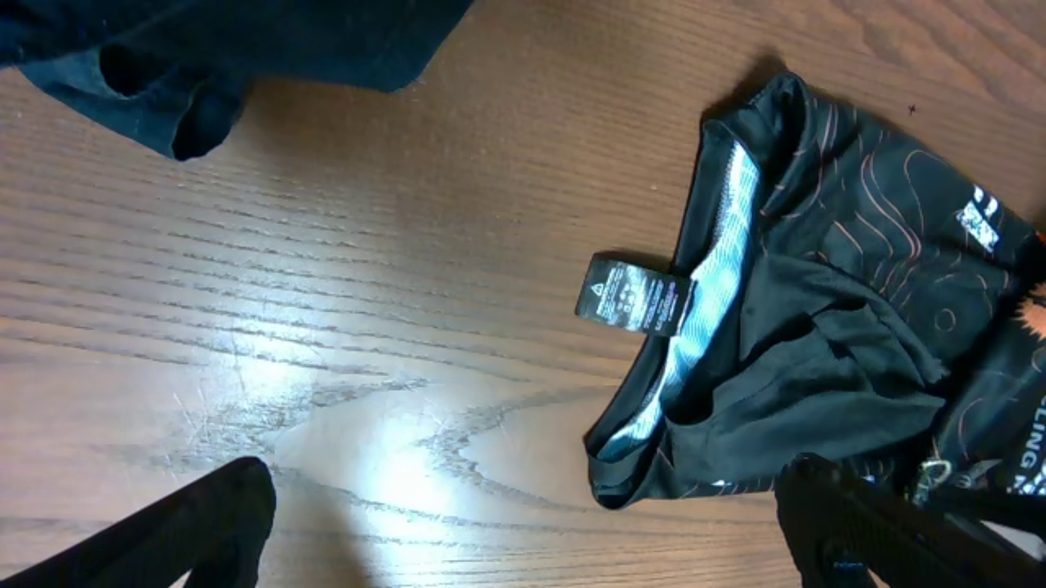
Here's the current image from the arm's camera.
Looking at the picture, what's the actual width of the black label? 1.2 in
